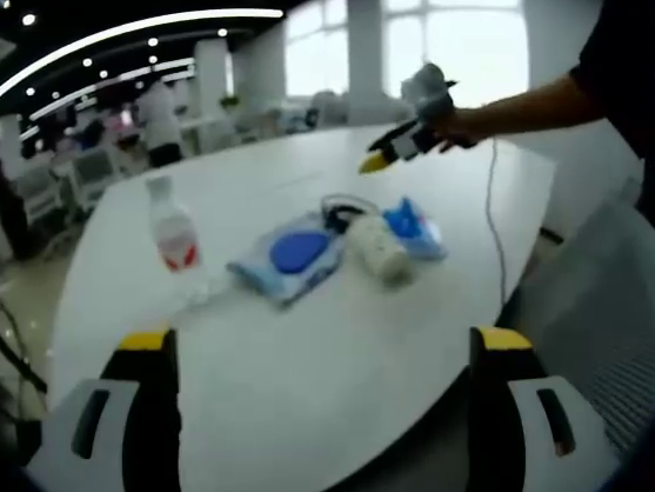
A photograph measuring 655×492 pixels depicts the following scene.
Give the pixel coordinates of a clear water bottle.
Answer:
(173, 233)

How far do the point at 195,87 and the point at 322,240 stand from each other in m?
6.134

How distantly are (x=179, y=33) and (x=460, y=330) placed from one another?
19.817 ft

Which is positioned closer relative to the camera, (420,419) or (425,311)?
(420,419)

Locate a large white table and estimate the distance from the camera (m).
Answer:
(322, 361), 0.242 m

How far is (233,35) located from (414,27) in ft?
16.061

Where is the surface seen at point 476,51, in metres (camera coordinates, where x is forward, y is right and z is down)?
(1.544, 1.504, -1.856)

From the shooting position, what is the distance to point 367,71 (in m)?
2.662

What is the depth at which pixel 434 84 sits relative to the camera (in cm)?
27.1

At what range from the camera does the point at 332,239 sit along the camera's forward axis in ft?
1.364

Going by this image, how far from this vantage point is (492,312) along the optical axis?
0.276 meters

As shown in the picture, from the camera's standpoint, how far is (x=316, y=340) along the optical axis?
265 mm

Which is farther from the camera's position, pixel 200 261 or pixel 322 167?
pixel 322 167

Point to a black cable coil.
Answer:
[345,206]

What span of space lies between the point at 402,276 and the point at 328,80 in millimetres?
4024

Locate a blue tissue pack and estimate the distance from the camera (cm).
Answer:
(415,224), 39.3 cm

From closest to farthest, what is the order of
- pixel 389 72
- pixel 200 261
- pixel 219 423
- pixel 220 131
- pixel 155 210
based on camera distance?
pixel 219 423 < pixel 155 210 < pixel 200 261 < pixel 389 72 < pixel 220 131

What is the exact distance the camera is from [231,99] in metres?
3.071

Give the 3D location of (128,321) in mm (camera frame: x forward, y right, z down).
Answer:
(257, -277, 114)

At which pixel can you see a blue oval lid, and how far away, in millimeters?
[293,256], 372 millimeters

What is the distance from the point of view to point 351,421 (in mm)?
186

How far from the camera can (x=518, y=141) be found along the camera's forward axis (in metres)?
1.665
